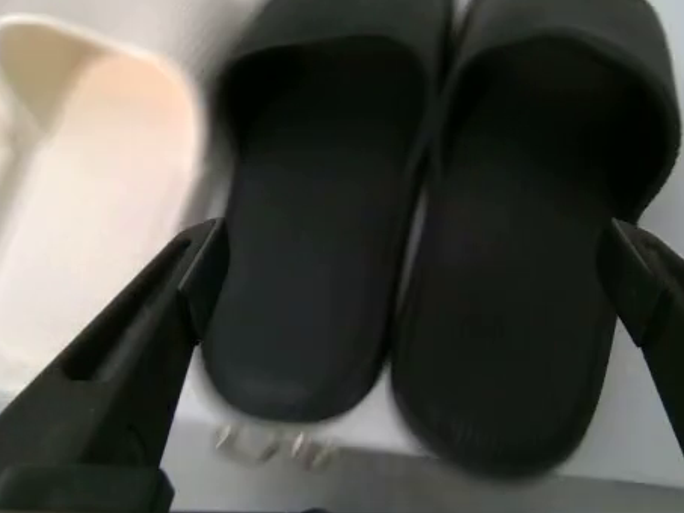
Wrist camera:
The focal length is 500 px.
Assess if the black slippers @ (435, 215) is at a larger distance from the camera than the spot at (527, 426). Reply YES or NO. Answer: YES
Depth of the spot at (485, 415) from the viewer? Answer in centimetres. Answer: That's 20.3 centimetres.
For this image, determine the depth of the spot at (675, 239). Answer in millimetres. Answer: I'd estimate 258 millimetres.
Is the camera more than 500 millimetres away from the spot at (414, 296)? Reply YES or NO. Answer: NO
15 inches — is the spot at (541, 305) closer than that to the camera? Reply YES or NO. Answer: YES
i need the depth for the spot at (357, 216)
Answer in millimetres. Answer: I'd say 248 millimetres.
